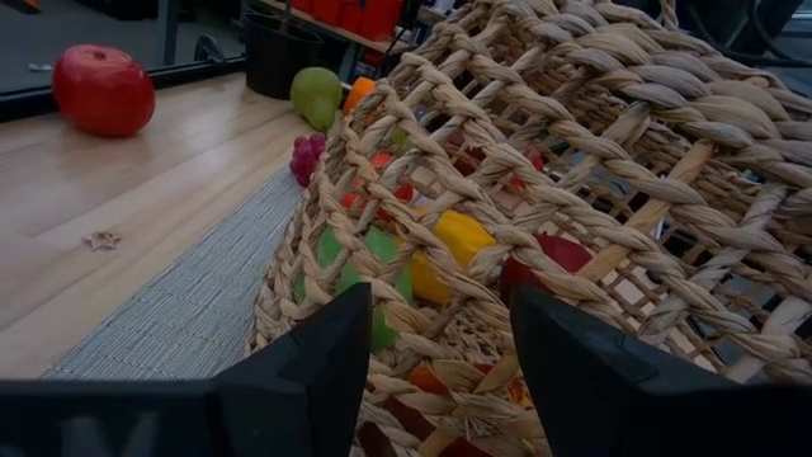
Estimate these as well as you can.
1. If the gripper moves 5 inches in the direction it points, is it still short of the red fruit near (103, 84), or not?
Yes
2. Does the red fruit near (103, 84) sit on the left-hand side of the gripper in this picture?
Yes
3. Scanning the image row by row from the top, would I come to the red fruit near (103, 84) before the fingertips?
Yes
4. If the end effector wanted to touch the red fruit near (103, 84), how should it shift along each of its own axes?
Left by 11.3 inches, up by 2.1 inches, forward by 11.5 inches
